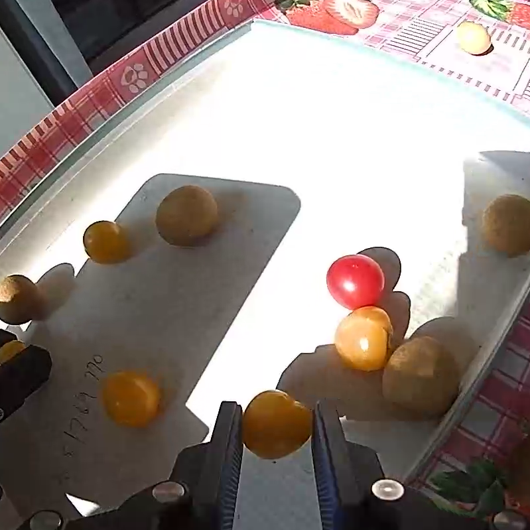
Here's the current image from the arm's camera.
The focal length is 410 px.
1. With the pale round fruit at (186, 216) as the goal, is the required motion of the red cherry tomato at (352, 279) to the left or to the right in the image?
Left
2. Does the pale round fruit at (186, 216) have a width smaller than 50 mm?
Yes
3. how far and which way, in camera directions (left/right, up/down, forward/back), is the tan fruit at (422, 375) from the pale round fruit at (186, 216)? (Unit: millimeters) A rough figure will do.
Right by 83 mm, down by 59 mm and back by 43 mm
4. Considering only the image's vertical axis, to reach the red cherry tomato at (352, 279), which way does the tan fruit at (422, 375) need to move?
Up
